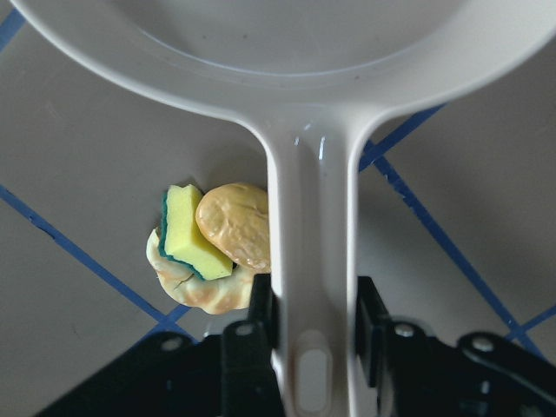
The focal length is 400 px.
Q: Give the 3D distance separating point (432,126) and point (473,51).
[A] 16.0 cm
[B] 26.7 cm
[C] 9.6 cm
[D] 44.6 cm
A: A
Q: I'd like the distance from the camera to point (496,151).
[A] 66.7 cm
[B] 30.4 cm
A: B
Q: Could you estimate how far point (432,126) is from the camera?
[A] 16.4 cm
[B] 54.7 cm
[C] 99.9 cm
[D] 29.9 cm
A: D
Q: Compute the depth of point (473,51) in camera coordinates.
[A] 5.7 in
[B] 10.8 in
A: A
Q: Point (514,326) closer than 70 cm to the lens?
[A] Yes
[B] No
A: A
